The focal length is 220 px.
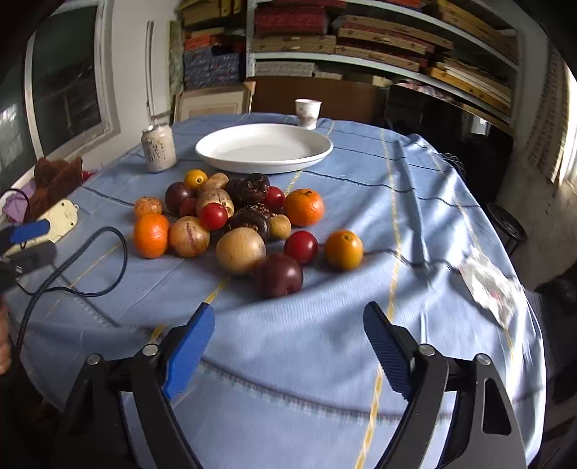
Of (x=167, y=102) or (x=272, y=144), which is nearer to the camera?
(x=272, y=144)

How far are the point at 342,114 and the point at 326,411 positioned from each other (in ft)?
4.796

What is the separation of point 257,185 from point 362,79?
4.616 ft

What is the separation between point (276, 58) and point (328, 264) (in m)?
1.526

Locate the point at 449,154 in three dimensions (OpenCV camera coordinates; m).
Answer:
(1.000, -0.572, 1.043)

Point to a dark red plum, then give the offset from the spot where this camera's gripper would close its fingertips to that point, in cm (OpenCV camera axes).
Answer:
(280, 276), offset (-0.9, -1.3, 3.9)

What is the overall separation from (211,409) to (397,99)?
4.740ft

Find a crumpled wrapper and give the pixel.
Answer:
(487,285)

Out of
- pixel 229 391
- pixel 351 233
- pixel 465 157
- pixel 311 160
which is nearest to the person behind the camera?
pixel 229 391

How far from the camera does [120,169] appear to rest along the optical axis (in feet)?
1.263

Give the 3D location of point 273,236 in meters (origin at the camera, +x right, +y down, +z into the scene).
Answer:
(-0.017, -0.010, 0.228)

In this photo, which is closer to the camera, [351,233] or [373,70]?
[351,233]

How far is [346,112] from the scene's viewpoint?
1.178 m

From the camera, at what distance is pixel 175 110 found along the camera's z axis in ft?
4.339

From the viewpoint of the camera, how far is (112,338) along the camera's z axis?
111mm

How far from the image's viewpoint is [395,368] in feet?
0.230

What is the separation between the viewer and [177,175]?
34.9 centimetres

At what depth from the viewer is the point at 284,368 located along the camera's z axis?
0.445ft

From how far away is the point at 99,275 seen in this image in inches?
6.80
